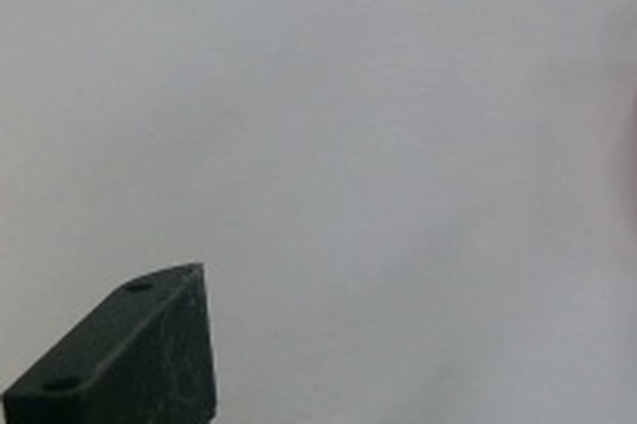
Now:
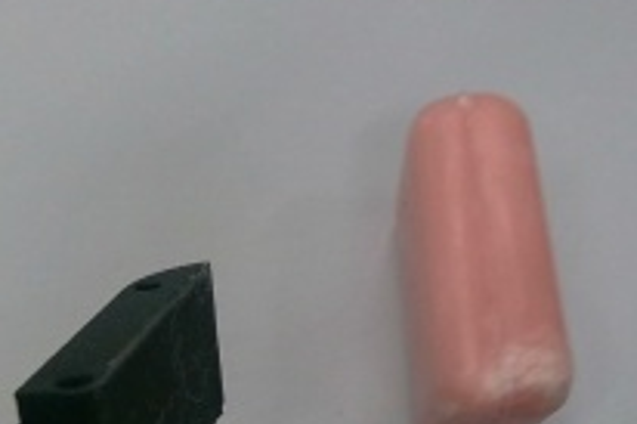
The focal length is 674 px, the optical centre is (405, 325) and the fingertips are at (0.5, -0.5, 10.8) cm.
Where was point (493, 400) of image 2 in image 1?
out of view
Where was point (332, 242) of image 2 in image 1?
[585, 95]
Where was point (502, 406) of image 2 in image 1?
out of view
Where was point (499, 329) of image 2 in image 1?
out of view
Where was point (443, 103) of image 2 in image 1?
out of view
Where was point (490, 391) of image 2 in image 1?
out of view
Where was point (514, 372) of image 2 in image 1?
out of view
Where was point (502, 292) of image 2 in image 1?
out of view
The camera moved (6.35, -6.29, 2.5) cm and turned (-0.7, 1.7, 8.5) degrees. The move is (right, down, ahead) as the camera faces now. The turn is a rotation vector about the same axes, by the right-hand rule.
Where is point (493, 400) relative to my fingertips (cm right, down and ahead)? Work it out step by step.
In image 1: out of view, so can't triangulate
Depth: about 13.6 cm
Right of the camera = (x - centre x) * depth / focal length = (493 - 405) * 13.6 / 674 = 1.8 cm
Down from the camera = (y - centre y) * depth / focal length = (400 - 325) * 13.6 / 674 = 1.5 cm
From the fingertips = (right, down, depth) - fingertips = (1.8, 1.5, 13.6) - (0.5, -0.5, 10.8) = (1.3, 2.0, 2.8) cm
Between the fingers? no
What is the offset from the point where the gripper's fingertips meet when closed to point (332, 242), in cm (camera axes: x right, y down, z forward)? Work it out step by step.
In image 1: (585, 95)
Lens distortion: small
Corrected for the turn = (585, 95) rotated by (0.7, -1.7, -8.5) degrees = (528, 65)
Disparity in x = 528 - 332 = 196 px
Pixels from centre = 528 - 405 = 123 px
Depth = (focal length * move right - pixels from centre * move ahead) / disparity = (674 * 6.35 - 123 * 2.5) / 196 = (4279.9 - 307.5) / 196 = 3972.4 / 196 = 20.3 cm
Right of the camera = (x - centre x) * depth / focal length = (332 - 405) * 20.3 / 674 = -2.2 cm
Down from the camera = (y - centre y) * depth / focal length = (242 - 325) * 20.3 / 674 = -2.5 cm
From the fingertips = (right, down, depth) - fingertips = (-2.2, -2.5, 20.3) - (0.5, -0.5, 10.8) = (-2.7, -2.0, 9.5) cm
Between the fingers? no
